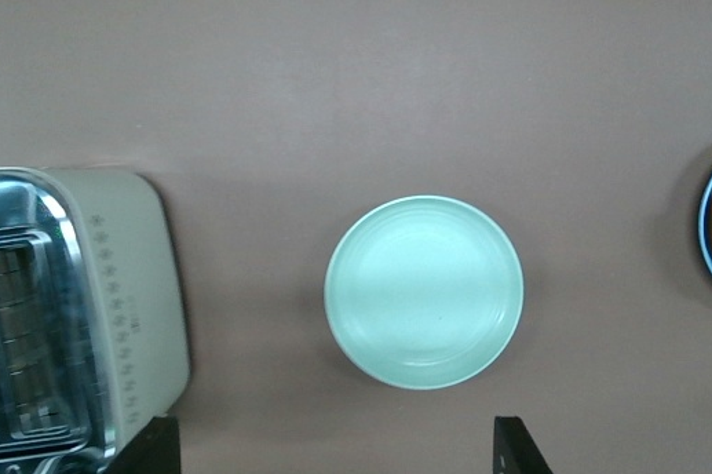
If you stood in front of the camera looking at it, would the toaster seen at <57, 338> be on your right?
yes
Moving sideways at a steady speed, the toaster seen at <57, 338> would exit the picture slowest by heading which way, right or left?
right
